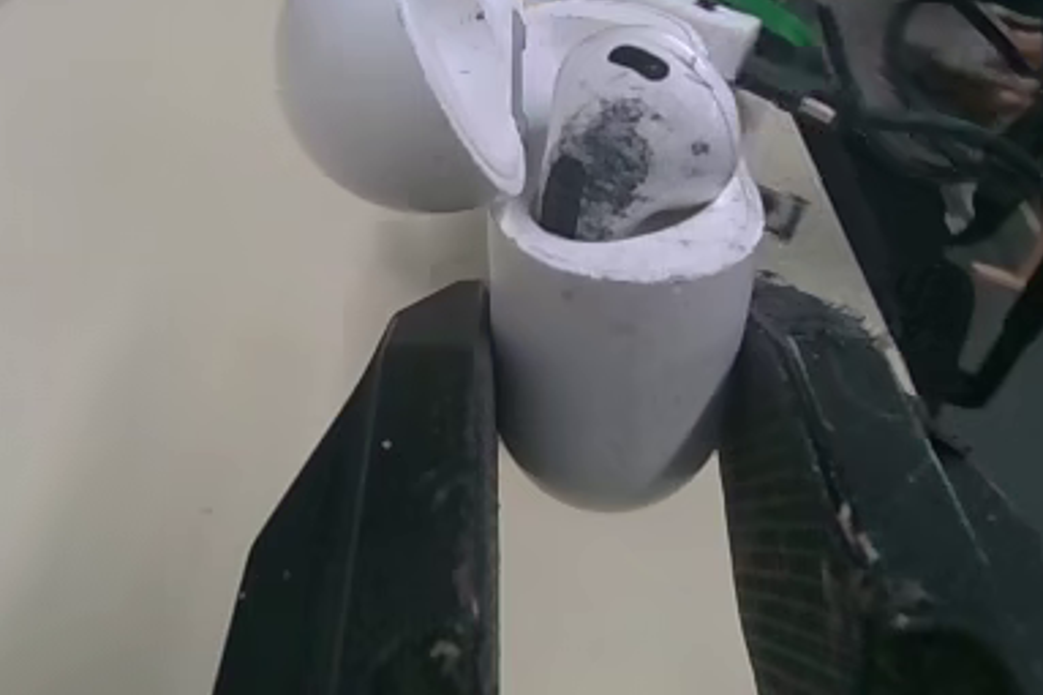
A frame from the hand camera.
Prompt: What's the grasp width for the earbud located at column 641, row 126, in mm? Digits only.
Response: 13

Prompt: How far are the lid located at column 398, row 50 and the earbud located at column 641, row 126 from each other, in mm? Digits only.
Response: 17

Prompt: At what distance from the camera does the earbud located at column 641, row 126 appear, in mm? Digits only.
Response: 74

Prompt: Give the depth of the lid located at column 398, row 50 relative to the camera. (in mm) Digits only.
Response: 69

